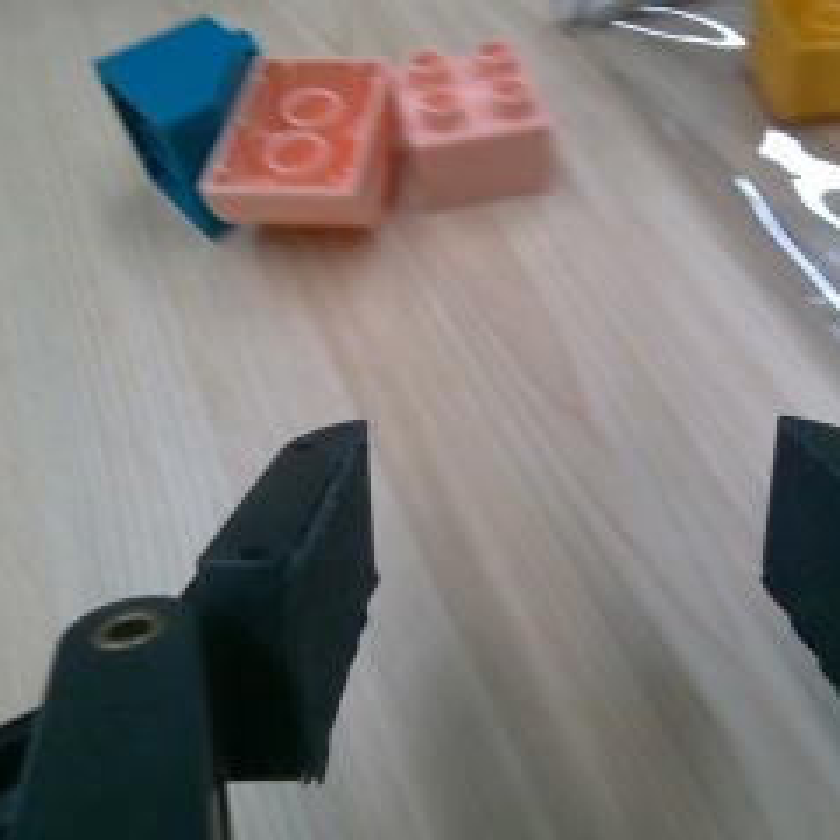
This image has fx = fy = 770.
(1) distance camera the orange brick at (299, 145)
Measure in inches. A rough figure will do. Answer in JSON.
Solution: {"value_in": 7}
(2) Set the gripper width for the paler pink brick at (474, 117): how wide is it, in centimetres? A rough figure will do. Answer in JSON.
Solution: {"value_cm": 3}
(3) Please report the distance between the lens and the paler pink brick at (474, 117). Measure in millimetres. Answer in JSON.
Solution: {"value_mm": 171}
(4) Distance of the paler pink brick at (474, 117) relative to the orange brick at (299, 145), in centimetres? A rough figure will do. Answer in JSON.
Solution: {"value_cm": 4}
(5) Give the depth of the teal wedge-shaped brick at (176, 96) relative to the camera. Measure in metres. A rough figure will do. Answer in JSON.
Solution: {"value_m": 0.16}
